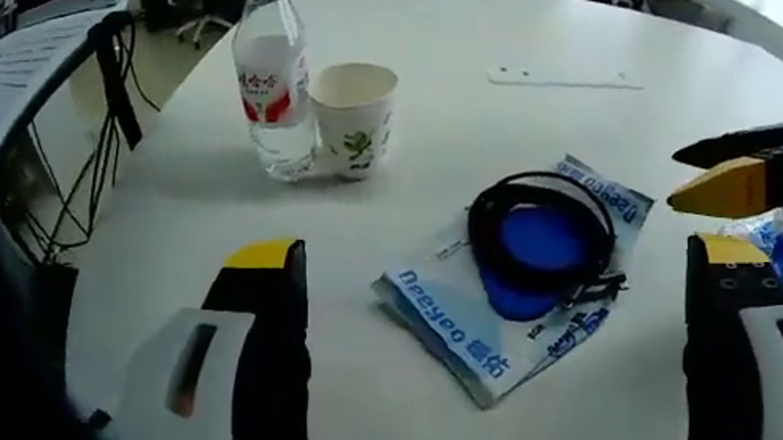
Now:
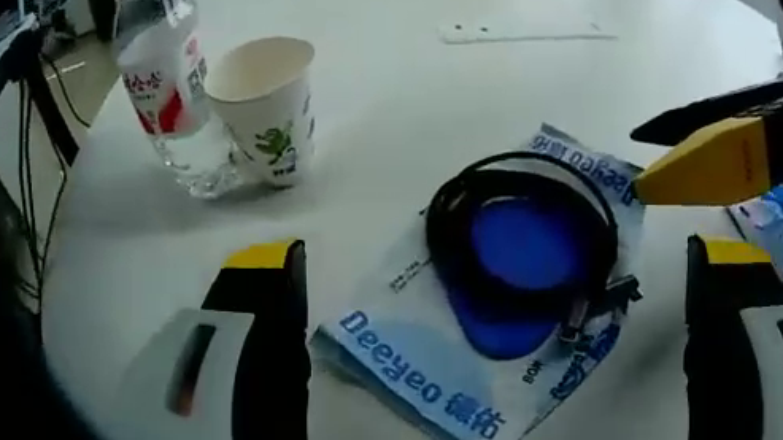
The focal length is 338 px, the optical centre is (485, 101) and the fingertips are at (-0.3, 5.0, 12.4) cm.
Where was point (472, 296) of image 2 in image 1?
[497, 271]
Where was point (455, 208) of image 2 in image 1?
[491, 208]
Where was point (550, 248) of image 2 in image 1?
[560, 244]
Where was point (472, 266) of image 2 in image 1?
[500, 249]
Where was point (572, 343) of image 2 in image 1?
[568, 316]
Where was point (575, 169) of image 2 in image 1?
[588, 190]
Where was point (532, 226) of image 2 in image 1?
[549, 227]
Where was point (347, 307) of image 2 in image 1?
[403, 266]
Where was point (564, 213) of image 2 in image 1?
[575, 222]
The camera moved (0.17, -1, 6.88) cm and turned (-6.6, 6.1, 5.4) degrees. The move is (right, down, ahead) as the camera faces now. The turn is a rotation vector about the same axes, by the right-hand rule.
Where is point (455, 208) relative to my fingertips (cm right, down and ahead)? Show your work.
Match in image 1: (491, 208)
Lens distortion: small
Without the rotation = (491, 208) rotated by (6.6, -6.1, -5.4) degrees = (463, 167)
Disparity in y = 167 - 208 = -41 px
Pixels from centre = 167 - 101 = 66 px
Depth = (focal length * move down - pixels from centre * move ahead) / disparity = (338 * (-1) - 66 * 6.88) / (-41) = (-338 - 454.08) / (-41) = -792.08 / (-41) = 19.3 cm
Right of the camera ≈ -1.8 cm
Down from the camera ≈ 6.3 cm
Offset = (right, down, depth) - fingertips = (-1.8, 6.3, 19.3) - (-0.3, 5.0, 12.4) = (-1.5, 1.3, 6.9) cm
Between the fingers? no
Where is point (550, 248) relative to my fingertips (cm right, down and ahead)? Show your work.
Match in image 1: (560, 244)
Lens distortion: small
Without the rotation = (560, 244) rotated by (6.6, -6.1, -5.4) degrees = (531, 192)
Disparity in y = 192 - 248 = -56 px
Pixels from centre = 192 - 101 = 91 px
Depth = (focal length * move down - pixels from centre * move ahead) / disparity = (338 * (-1) - 91 * 6.88) / (-56) = (-338 - 626.08) / (-56) = -964.08 / (-56) = 17.2 cm
Right of the camera ≈ 3.6 cm
Down from the camera ≈ 8.1 cm
Offset = (right, down, depth) - fingertips = (3.6, 8.1, 17.2) - (-0.3, 5.0, 12.4) = (3.9, 3.1, 4.8) cm
Between the fingers? no
